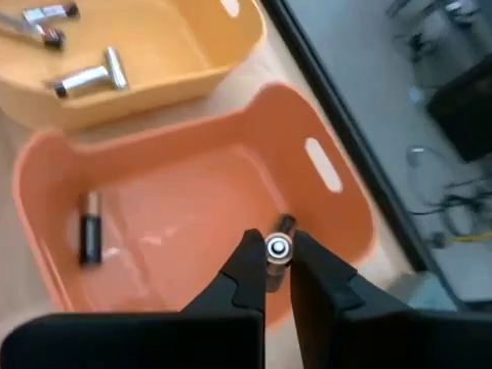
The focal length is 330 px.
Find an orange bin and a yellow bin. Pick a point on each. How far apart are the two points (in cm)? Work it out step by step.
Orange bin: pixel (198, 180), depth ~ 27.2 cm
Yellow bin: pixel (182, 40), depth ~ 31.7 cm
Offset across the image ~ 13.7 cm
Depth offset = 31.7 - 27.2 = 4.5 cm
Total distance = sqrt(offset across the image**2 + depth offset**2) = sqrt(13.7**2 + 4.5**2) = 14.4 cm
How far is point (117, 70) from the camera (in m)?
0.261
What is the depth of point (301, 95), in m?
0.251
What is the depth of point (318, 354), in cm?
6.7
